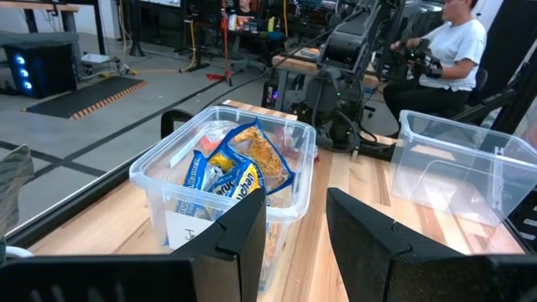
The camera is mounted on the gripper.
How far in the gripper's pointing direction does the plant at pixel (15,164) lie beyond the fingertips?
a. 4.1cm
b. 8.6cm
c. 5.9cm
c.
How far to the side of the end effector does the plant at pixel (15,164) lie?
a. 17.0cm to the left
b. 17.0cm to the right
a.
